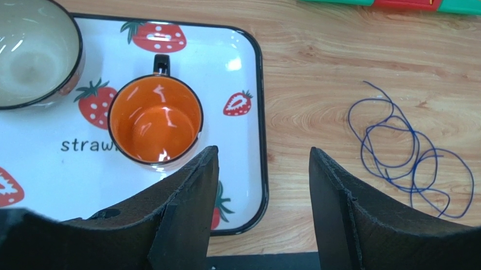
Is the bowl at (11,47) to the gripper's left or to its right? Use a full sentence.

Relative to my fingers, the bowl at (11,47) is on my left.

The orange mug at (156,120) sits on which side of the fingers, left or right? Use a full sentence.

To center on the orange mug at (156,120), the arm must translate left.

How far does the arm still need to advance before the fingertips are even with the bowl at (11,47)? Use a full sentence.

Along the tool axis, the bowl at (11,47) sits beyond the tool tip by 19.3 centimetres.

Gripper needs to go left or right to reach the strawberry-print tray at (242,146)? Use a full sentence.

In the photo, the strawberry-print tray at (242,146) is found to the left of the gripper.

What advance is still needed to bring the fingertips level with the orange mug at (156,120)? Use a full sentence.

To be level with the orange mug at (156,120), the gripper must still advance 15.3 centimetres.

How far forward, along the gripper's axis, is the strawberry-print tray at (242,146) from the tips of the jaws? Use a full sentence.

Projected onto the approach axis, the distance from the fingertips to the strawberry-print tray at (242,146) comes to 14.4 centimetres.

